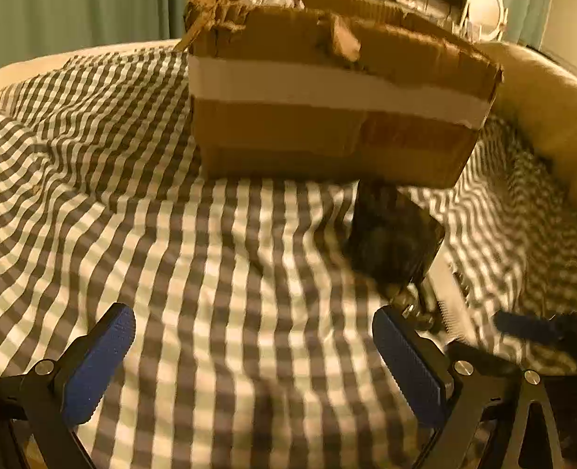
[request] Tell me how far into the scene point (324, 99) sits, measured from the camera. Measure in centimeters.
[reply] 17.5 cm.
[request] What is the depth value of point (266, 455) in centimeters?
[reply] 11.3 cm.
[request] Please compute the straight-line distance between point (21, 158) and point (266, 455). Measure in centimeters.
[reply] 29.9 cm.
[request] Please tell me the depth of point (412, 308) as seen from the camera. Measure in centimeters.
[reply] 18.4 cm.
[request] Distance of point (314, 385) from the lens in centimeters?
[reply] 14.2 cm.
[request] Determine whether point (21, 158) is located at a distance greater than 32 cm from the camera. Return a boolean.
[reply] False
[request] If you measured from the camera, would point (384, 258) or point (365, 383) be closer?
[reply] Point (365, 383).
